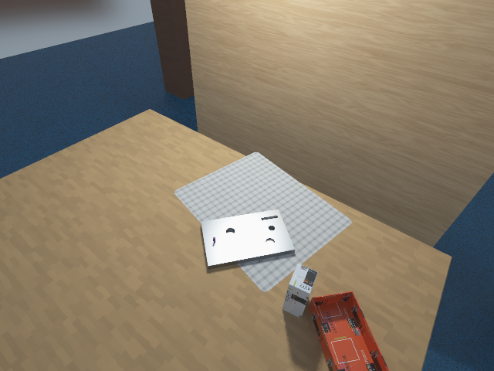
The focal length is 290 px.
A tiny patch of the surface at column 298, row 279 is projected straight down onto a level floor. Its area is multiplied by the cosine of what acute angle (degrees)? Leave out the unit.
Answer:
0
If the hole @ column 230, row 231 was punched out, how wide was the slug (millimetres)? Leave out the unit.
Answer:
22
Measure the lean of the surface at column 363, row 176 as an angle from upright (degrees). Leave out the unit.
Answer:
0
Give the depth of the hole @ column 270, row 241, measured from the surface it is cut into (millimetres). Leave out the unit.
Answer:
6
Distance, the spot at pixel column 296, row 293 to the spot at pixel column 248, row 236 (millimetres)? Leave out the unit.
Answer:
203
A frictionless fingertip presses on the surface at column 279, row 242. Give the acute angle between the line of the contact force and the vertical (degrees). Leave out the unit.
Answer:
0
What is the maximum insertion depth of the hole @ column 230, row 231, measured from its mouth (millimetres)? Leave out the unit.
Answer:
11
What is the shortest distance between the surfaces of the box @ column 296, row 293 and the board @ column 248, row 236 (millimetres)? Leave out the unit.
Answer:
82
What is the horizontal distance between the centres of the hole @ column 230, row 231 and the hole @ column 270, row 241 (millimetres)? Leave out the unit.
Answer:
98
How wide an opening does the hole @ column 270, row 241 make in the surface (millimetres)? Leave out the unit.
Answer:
21
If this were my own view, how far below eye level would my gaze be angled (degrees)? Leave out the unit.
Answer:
43
